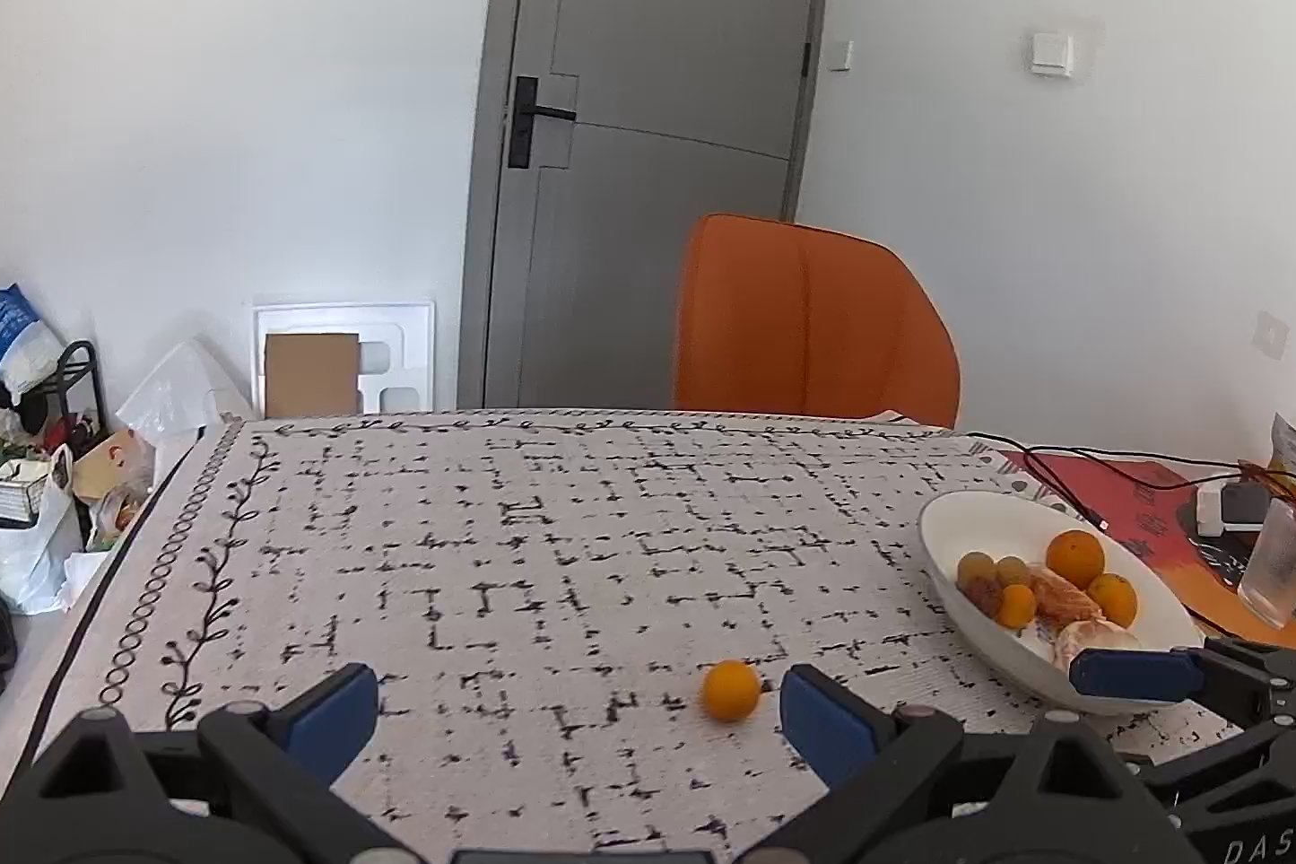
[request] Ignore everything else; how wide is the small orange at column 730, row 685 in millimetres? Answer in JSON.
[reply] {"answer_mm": 23}
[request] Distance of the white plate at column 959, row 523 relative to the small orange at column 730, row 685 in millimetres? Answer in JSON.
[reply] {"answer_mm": 218}
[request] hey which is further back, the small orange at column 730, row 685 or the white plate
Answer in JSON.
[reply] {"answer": "white plate"}
